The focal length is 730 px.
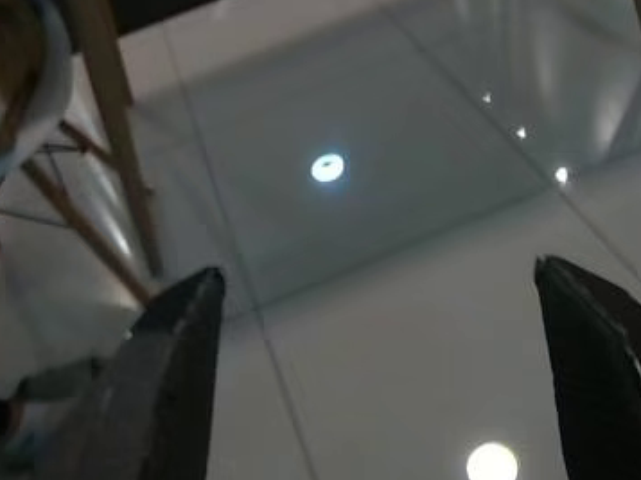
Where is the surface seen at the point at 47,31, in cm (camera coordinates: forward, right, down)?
(112.9, -42.7, -32.6)

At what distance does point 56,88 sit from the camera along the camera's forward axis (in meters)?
1.047

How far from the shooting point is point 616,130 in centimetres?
129.1

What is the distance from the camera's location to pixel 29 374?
4.076 ft

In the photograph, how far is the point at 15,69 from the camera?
100.7cm

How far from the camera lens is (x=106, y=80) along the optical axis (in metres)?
1.132

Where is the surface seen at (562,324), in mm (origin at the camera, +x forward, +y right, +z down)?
(101, 33, 11)

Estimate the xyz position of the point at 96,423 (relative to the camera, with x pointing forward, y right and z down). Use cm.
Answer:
(8.0, -2.4, 2.0)

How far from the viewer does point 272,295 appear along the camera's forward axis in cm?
122.9

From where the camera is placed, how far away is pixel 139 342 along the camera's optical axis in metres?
0.097

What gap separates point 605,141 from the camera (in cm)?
127.6

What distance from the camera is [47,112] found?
1009 mm
